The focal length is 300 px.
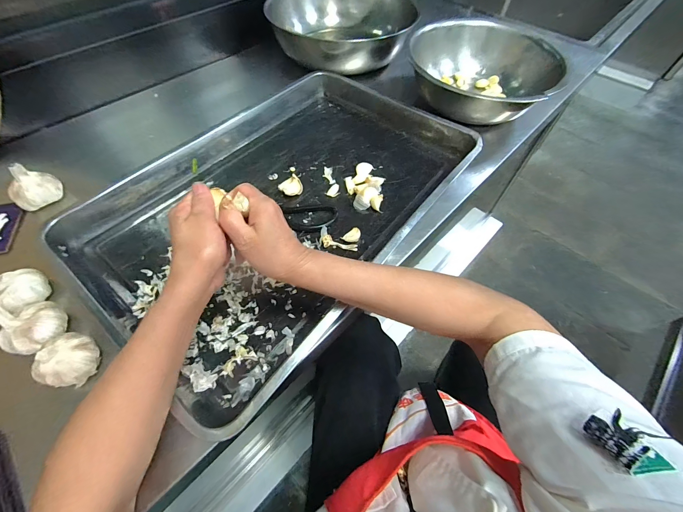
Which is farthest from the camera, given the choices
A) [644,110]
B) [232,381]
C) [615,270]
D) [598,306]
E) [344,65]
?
[644,110]

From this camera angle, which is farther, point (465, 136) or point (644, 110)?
point (644, 110)

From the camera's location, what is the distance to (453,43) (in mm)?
614

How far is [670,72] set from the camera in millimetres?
1348

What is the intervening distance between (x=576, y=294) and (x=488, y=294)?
3.755 feet

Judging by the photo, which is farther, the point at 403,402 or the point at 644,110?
the point at 644,110

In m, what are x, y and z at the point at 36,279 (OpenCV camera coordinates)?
(-0.386, 0.029, 0.376)

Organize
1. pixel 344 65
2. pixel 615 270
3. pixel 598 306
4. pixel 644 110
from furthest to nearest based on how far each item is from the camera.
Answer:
1. pixel 644 110
2. pixel 615 270
3. pixel 598 306
4. pixel 344 65

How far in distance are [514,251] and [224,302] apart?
1.328 meters

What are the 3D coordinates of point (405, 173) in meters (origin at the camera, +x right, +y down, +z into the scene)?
(0.113, -0.146, 0.525)

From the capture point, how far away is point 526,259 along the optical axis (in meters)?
1.329

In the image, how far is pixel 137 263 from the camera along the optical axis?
415mm

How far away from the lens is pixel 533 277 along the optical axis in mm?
1182

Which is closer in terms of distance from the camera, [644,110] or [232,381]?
[232,381]

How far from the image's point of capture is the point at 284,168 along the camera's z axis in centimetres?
52.9

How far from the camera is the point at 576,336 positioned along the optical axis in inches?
40.39

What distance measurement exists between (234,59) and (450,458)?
2.881 ft

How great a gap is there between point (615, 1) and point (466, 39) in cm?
75.0

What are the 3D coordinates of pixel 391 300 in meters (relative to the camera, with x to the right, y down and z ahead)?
(0.052, 0.046, 0.309)

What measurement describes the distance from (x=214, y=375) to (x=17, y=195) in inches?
16.05

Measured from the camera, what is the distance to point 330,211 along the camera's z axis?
1.570 feet

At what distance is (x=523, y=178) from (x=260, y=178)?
135.1 cm

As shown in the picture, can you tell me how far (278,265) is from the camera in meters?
0.296
